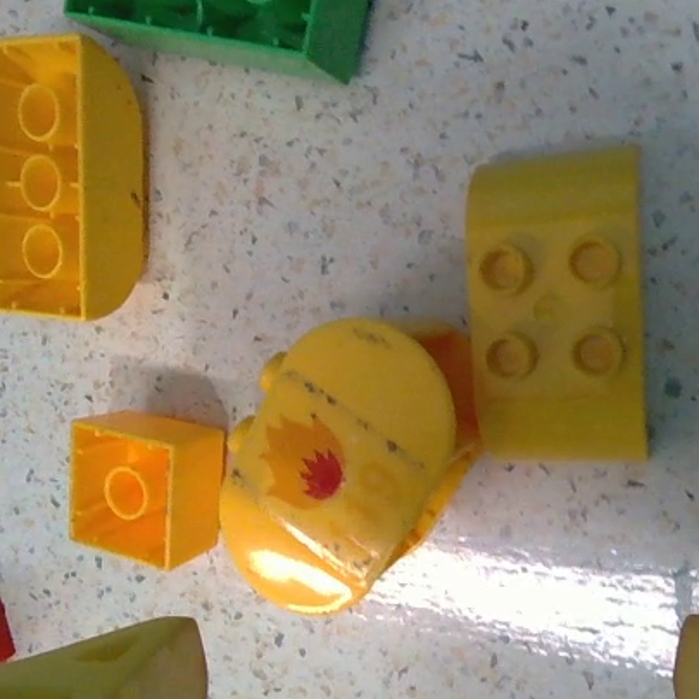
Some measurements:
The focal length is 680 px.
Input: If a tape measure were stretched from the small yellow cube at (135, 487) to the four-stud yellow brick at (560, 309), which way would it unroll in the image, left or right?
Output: right
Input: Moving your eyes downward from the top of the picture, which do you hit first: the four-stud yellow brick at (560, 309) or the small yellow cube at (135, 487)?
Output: the four-stud yellow brick
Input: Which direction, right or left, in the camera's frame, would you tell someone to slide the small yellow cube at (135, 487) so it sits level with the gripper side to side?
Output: right
